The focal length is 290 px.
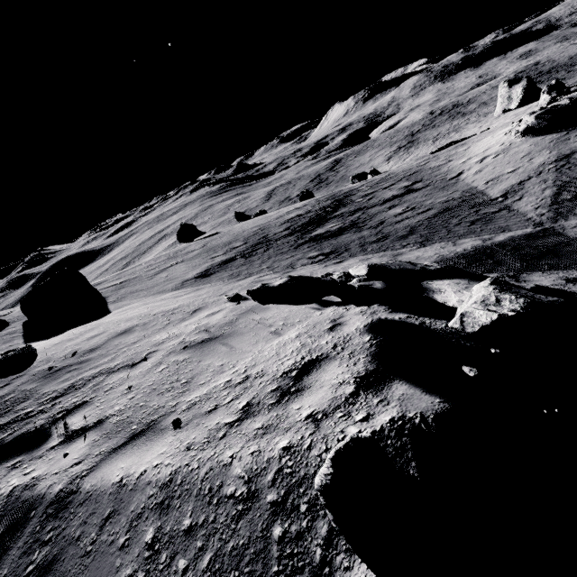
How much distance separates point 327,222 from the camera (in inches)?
706

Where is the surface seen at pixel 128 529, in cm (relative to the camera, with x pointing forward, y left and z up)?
(236, 131, -197)

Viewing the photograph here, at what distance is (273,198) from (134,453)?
71.9 meters

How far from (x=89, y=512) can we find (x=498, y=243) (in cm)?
1152

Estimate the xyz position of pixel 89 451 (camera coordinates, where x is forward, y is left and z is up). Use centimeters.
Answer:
(355, 245, -200)

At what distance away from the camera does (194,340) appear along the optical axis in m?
6.25

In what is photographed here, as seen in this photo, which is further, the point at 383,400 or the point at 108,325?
the point at 108,325

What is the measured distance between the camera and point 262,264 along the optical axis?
14.0m

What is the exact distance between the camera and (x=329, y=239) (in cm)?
1468

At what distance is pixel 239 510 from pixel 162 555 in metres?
0.65

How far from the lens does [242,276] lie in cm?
1320

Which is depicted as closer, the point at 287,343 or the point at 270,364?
the point at 270,364

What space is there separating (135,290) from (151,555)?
1589cm

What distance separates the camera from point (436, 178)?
18.5 meters

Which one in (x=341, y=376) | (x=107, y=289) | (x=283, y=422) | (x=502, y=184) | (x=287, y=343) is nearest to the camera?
(x=283, y=422)

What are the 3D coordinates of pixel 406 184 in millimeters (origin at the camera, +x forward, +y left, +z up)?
(19562, -7978, 7061)

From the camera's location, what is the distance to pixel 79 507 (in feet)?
9.00

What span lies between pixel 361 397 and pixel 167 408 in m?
2.88

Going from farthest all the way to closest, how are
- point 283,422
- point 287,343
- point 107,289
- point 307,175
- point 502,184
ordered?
point 307,175, point 107,289, point 502,184, point 287,343, point 283,422

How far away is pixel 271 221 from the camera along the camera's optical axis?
23125 mm

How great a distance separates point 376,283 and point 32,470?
16.7ft

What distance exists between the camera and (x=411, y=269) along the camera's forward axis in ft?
16.9

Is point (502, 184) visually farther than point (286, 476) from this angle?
Yes
